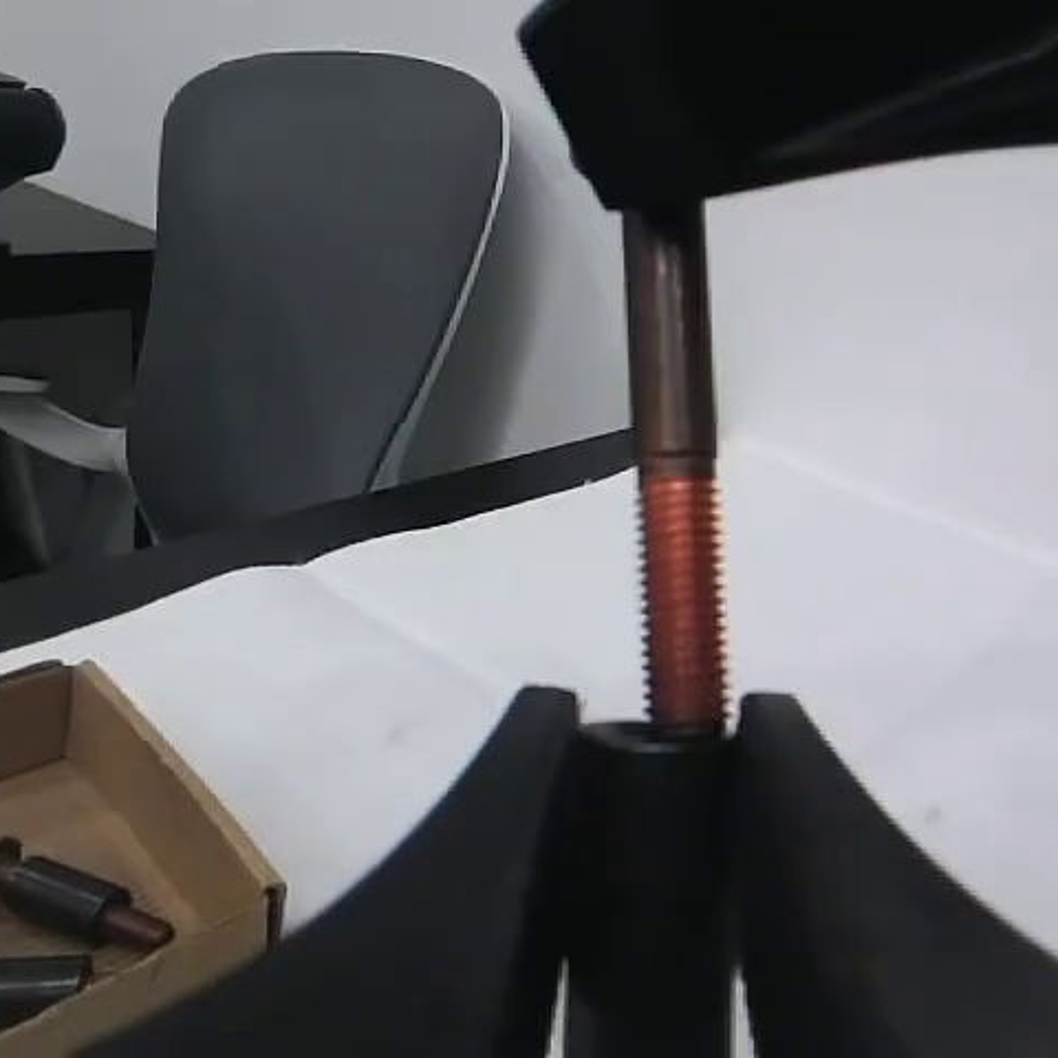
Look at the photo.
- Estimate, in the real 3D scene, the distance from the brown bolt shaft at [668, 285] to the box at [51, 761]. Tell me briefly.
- The brown bolt shaft at [668, 285] and the box at [51, 761] are 0.397 m apart.
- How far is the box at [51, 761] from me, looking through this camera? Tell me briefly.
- The box at [51, 761] is at a depth of 0.414 m.
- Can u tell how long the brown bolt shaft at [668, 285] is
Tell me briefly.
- Measured end to end, the brown bolt shaft at [668, 285] is approximately 0.053 m.
